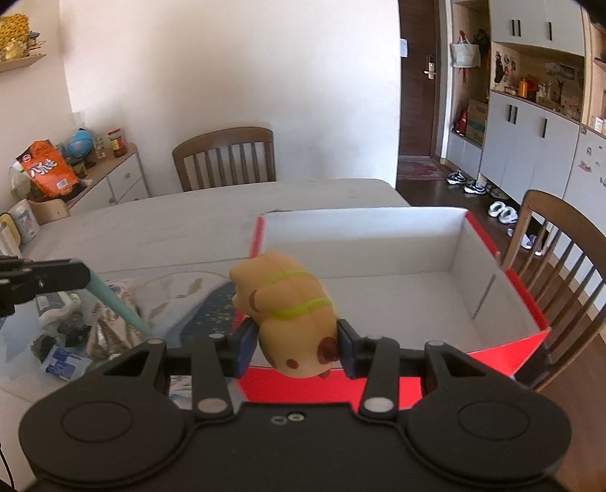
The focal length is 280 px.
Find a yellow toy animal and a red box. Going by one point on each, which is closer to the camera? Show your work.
Yellow toy animal: at (291, 303), depth ≈ 12.6 cm
Red box: at (492, 265), depth ≈ 26.7 cm
Compare the depths: 12.6 < 26.7
Closer to the camera: yellow toy animal
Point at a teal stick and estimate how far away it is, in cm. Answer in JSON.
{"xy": [113, 303], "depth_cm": 18.9}
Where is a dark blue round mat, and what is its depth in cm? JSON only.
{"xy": [204, 314], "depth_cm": 37.0}
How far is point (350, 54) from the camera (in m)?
0.984
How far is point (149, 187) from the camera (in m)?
1.328
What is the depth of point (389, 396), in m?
0.060
